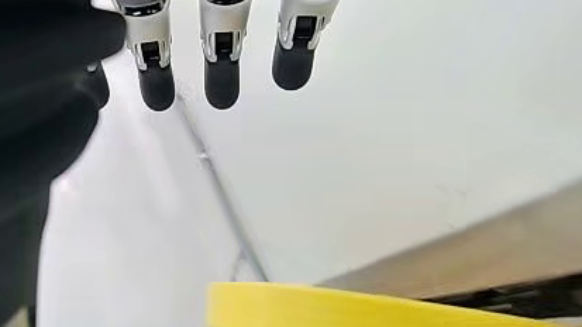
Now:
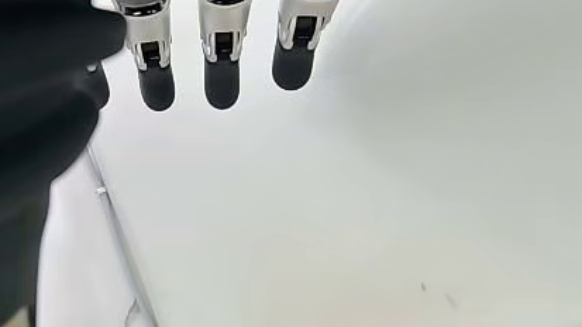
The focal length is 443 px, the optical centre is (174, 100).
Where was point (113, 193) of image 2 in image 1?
[214, 159]
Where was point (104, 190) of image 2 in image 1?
[206, 157]
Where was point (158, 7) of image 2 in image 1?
on the gripper
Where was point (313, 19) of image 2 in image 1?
on the gripper
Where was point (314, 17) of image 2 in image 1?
on the gripper
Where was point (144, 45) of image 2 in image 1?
on the gripper
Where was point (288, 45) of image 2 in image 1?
on the gripper
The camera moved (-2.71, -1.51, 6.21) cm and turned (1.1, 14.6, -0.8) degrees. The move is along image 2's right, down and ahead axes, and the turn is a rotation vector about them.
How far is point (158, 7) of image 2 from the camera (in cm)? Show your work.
Same point in image 1: it moves with the camera, so can't triangulate
Depth by eye ≈ 13.7 cm
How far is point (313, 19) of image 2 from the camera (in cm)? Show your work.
Same point in image 1: it moves with the camera, so can't triangulate
Depth by eye ≈ 14.9 cm
